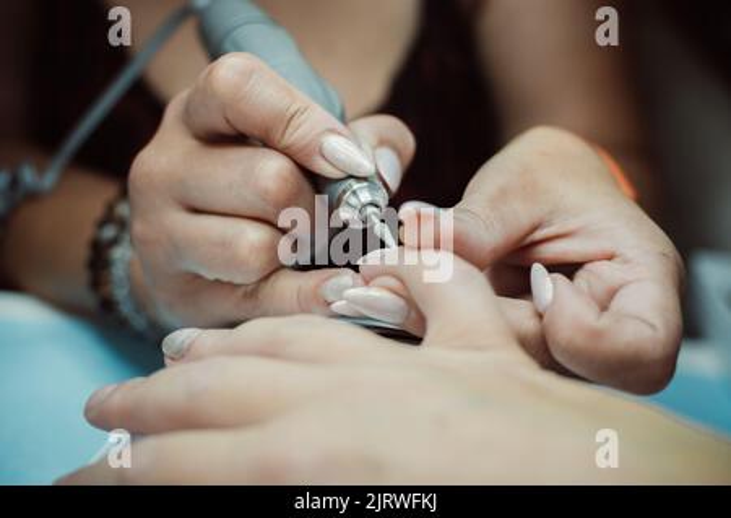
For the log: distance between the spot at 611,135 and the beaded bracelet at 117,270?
22.3 cm
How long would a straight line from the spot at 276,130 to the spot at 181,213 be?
6.4 cm
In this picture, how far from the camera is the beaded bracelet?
49.3 cm
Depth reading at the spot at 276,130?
39.3 cm
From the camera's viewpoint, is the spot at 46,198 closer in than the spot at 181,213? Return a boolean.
false
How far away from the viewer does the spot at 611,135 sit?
52.9 cm
